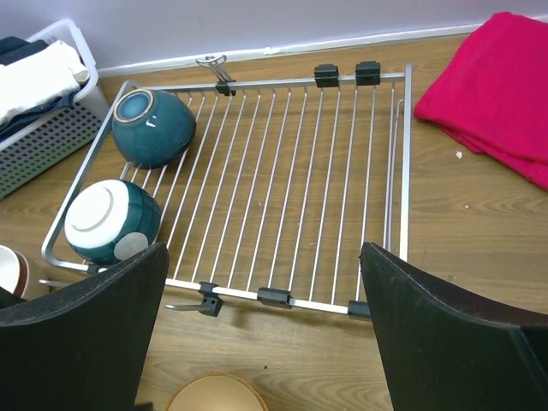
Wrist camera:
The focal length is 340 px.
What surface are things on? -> a brown wood-grain surface
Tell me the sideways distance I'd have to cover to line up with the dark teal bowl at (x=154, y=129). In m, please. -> 0.155 m to the left
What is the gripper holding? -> nothing
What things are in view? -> metal wire rack, two teal bowls, white basket with cloths, red cloth, round tan object, part of a whitish round object, black gripper fingers
